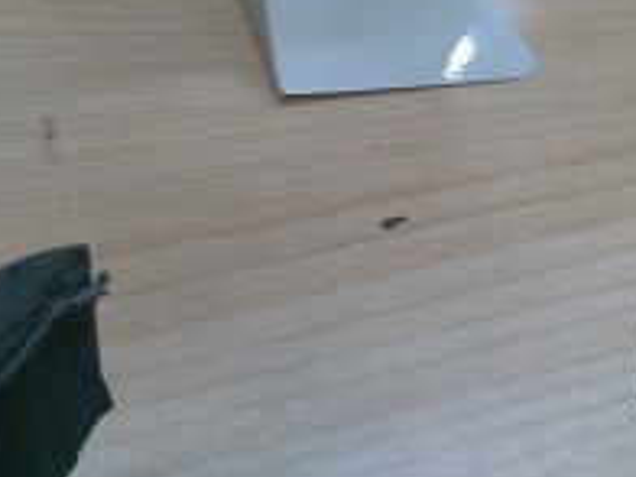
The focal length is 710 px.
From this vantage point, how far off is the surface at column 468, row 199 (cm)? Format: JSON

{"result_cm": 19}

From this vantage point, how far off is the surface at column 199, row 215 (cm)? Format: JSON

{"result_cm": 17}

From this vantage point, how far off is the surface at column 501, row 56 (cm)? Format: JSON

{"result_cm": 22}

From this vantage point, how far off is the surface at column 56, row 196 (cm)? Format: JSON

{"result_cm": 17}

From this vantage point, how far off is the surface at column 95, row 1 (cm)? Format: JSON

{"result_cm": 22}

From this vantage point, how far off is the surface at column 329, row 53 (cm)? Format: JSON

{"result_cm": 21}

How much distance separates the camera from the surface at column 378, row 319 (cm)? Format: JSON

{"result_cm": 16}

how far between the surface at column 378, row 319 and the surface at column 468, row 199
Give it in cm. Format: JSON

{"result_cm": 5}

